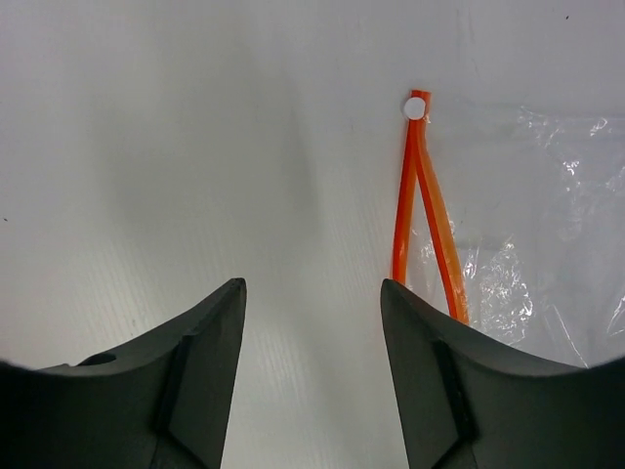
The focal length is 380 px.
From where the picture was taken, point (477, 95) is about 0.292m away.
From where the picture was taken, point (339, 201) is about 0.283m away.
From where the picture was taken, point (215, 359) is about 0.108m away.
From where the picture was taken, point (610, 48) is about 0.312m away.
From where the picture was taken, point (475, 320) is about 0.320m away.
